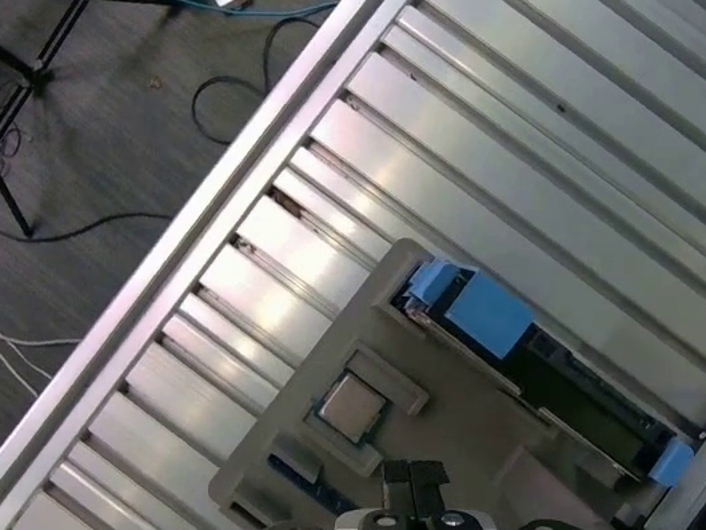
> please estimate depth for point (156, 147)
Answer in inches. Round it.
48 in.
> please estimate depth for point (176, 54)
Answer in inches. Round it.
48 in.
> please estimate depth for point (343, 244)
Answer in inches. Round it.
14 in.
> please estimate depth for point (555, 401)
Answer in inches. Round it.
7 in.
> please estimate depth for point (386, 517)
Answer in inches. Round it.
5 in.
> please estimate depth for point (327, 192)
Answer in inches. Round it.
14 in.
